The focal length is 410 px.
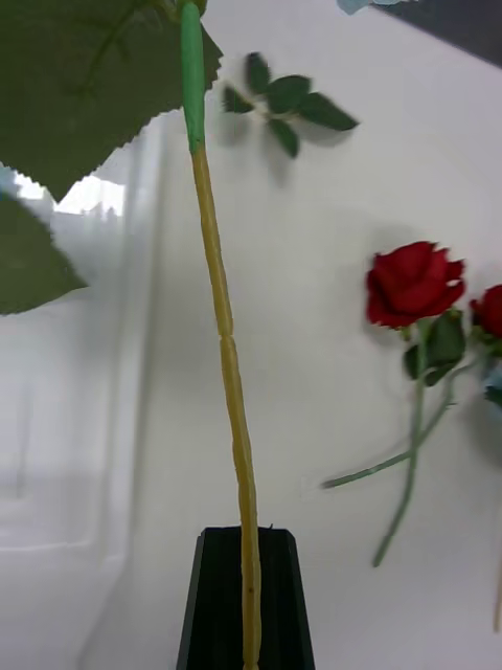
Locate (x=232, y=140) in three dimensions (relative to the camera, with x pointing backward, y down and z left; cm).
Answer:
(-35.7, -17.0, 1.4)

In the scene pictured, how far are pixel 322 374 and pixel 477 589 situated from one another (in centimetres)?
29.7

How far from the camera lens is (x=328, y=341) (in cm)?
37.9

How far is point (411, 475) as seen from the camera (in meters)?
0.41

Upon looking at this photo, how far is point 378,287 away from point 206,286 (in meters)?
0.16

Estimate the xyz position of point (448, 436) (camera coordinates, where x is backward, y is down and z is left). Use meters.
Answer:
(-0.427, 0.106, -0.209)

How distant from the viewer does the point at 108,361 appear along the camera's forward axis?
0.991ft

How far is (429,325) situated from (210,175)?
26.1 cm

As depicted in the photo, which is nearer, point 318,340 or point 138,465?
point 138,465

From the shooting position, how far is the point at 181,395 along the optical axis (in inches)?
12.78

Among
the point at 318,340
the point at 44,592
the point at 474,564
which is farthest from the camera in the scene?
the point at 474,564

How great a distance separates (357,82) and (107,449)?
0.42m

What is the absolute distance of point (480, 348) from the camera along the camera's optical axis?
1.488ft

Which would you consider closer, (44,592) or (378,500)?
(44,592)

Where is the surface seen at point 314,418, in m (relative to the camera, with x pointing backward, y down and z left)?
(-0.368, 0.074, -0.059)

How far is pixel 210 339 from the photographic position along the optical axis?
13.26 inches

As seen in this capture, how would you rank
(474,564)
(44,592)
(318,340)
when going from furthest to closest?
(474,564), (318,340), (44,592)

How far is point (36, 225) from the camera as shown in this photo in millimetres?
285

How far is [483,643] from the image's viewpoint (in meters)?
0.43

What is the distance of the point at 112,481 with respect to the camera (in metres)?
0.30

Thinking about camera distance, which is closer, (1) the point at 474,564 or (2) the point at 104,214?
(2) the point at 104,214

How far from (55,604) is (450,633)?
38.0cm

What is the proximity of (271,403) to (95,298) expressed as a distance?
6.53 inches
